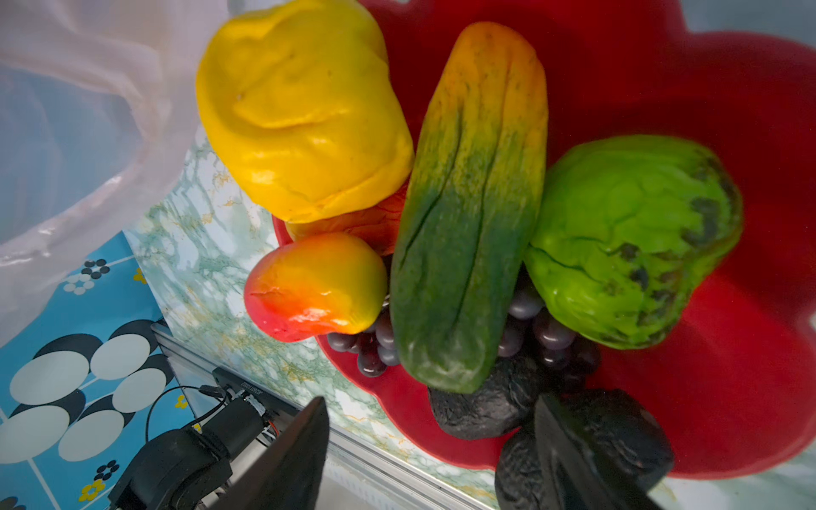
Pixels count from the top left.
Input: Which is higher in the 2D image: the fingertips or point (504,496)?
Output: The fingertips
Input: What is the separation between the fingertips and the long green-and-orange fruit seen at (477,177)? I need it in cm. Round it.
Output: Around 7 cm
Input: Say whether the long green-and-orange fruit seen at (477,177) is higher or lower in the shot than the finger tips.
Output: Higher
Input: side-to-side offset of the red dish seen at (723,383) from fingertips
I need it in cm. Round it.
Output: 12 cm to the right
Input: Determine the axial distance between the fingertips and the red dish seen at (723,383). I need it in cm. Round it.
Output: Around 2 cm
